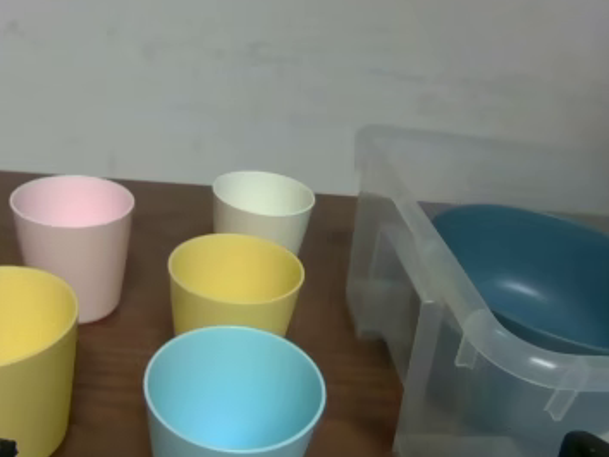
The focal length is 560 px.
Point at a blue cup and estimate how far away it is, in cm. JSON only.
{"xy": [234, 385], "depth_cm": 27.7}
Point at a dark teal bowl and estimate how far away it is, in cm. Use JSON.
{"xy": [575, 291], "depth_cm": 40.1}
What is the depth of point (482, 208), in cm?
40.4
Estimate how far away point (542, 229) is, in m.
0.41
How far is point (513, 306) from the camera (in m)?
0.41
